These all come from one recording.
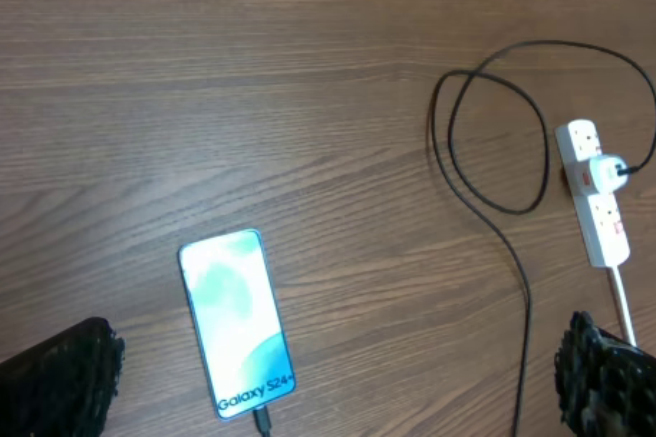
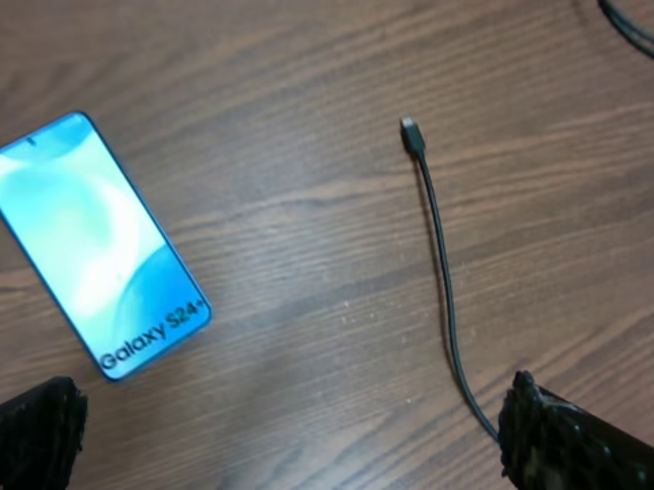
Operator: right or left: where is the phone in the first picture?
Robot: left
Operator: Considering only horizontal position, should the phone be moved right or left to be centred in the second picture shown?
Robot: right
